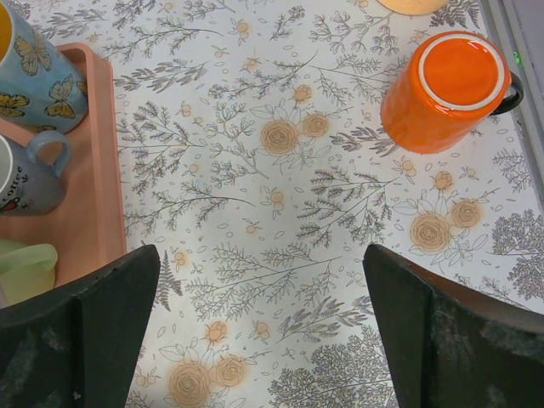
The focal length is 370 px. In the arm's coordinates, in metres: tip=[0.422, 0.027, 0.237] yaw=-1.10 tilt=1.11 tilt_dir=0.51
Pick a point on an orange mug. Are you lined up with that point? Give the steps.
Orange mug: at (448, 91)
Going straight down, the gripper lands at: (280, 278)
Error right in the image: about 0.145 m
Error up in the image: about 0.147 m
Image right, in the arm's axes = (cos(yaw), sin(yaw)) = (cos(-1.10), sin(-1.10)) = (0.454, -0.891)
Image up, in the arm's axes = (-sin(yaw), cos(yaw)) = (0.891, 0.454)
Move = error right * image right + error up * image up = 0.145 * (0.454, -0.891) + 0.147 * (0.891, 0.454) = (0.197, -0.062) m
New position = tip + move = (0.422, 0.027) + (0.197, -0.062) = (0.619, -0.035) m
Length of the move = sqrt(0.197^2 + (-0.062)^2) = 0.207 m
Lined up (within 0.02 m)? 0.207 >= 0.02, so no
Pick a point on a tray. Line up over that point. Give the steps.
Tray: at (82, 227)
Going straight down, the gripper lands at: (280, 278)
Error right in the image: about -0.200 m
Error up in the image: about 0.050 m
Image right, in the arm's axes = (cos(yaw), sin(yaw)) = (cos(-1.10), sin(-1.10)) = (0.454, -0.891)
Image up, in the arm's axes = (-sin(yaw), cos(yaw)) = (0.891, 0.454)
Move = error right * image right + error up * image up = -0.200 * (0.454, -0.891) + 0.050 * (0.891, 0.454) = (-0.046, 0.201) m
New position = tip + move = (0.422, 0.027) + (-0.046, 0.201) = (0.376, 0.228) m
Length of the move = sqrt((-0.046)^2 + 0.201^2) = 0.206 m
Lined up already (within 0.02 m)? 0.206 >= 0.02, so no
